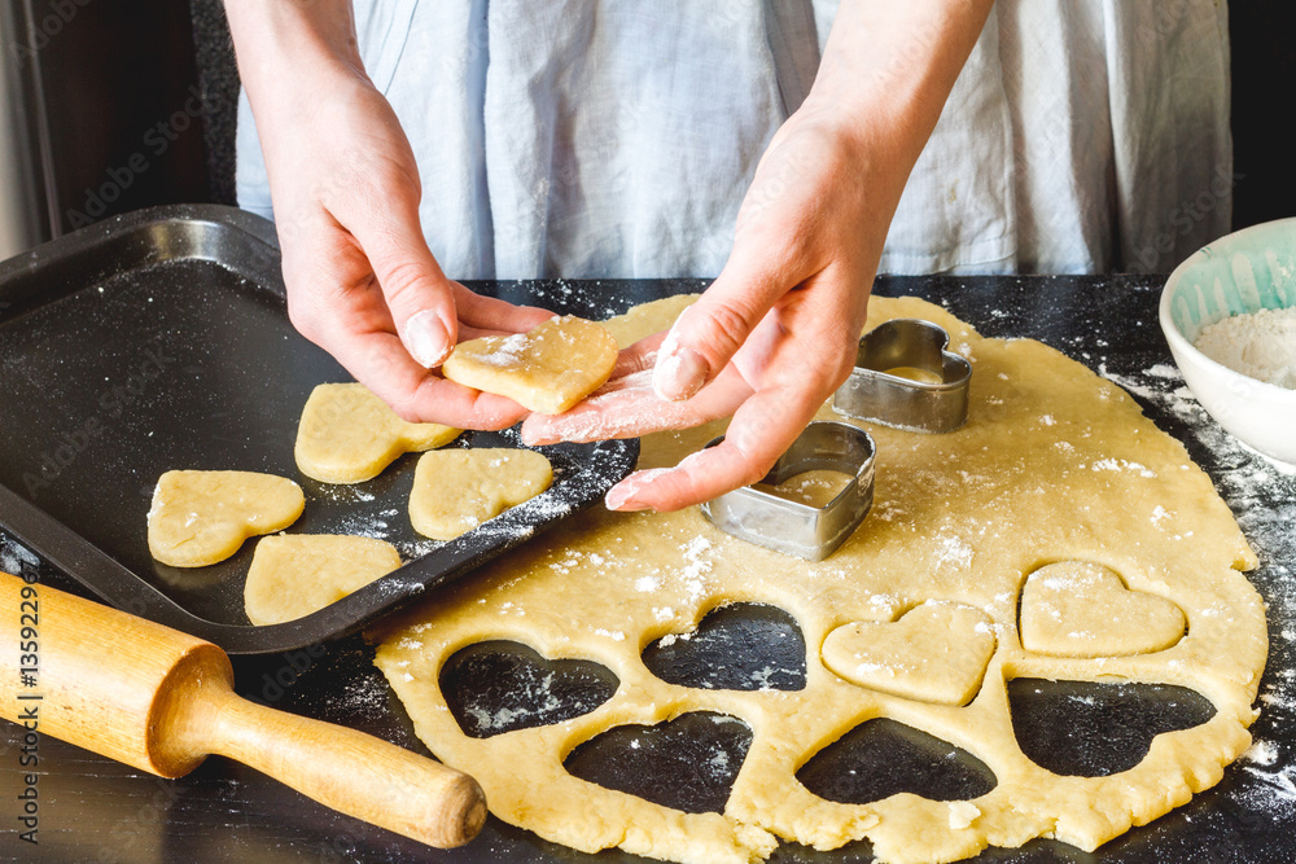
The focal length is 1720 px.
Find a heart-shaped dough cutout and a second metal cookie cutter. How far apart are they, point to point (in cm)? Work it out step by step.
Heart-shaped dough cutout: at (538, 364), depth ≈ 57.3 cm
Second metal cookie cutter: at (795, 514), depth ≈ 57.4 cm
Difference in the image plane ≈ 9.9 cm
Depth difference = 57.4 − 57.3 = 0.1 cm
Straight-line distance = √(difference in the image plane² + depth difference²) = √(9.9² + 0.1²) = 9.9 cm
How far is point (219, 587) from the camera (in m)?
0.574
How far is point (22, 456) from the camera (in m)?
0.624
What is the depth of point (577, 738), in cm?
52.4
